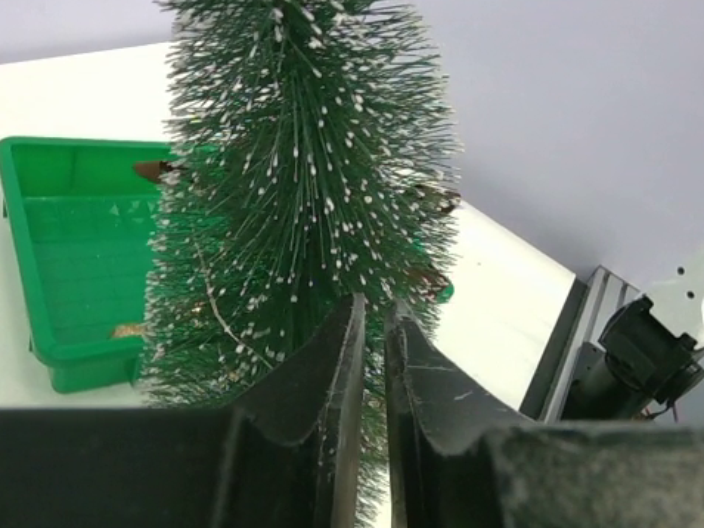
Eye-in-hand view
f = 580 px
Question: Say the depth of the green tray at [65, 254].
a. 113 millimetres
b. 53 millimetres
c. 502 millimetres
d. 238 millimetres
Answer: c.

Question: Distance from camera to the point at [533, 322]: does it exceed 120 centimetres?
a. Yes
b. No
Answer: b.

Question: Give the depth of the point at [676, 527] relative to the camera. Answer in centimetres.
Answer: 3.0 centimetres.

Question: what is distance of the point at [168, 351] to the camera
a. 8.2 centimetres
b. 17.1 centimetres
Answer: b.

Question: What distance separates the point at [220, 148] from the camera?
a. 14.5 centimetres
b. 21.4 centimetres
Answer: a.

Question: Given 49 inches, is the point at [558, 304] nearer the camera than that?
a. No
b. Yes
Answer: b.

